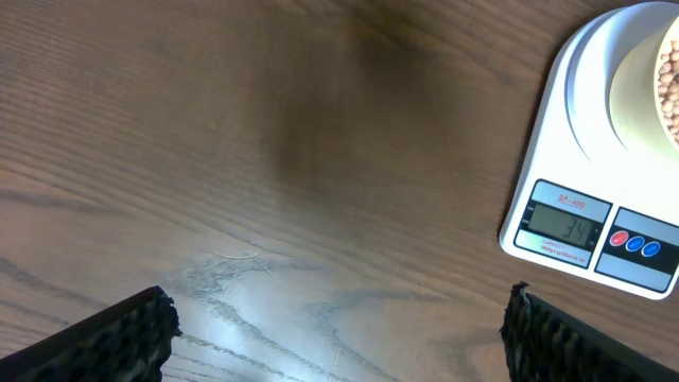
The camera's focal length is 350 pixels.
Ranking pixel 82,272 and pixel 525,47 by depth, the farther comes out as pixel 525,47.
Pixel 293,165 has a depth from the camera of 26.0 centimetres.
By my estimate, pixel 175,129 is 25.1 centimetres from the camera.
Along the camera's viewing axis, pixel 98,167 is 24.4 centimetres out.
From the lens, pixel 53,210 is about 24.1 centimetres away.
